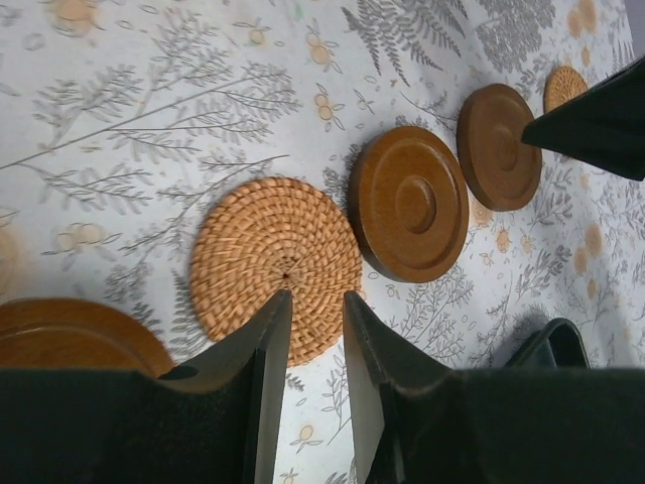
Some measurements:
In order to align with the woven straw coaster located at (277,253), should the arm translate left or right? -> left
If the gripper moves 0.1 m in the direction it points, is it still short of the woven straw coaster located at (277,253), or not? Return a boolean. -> False
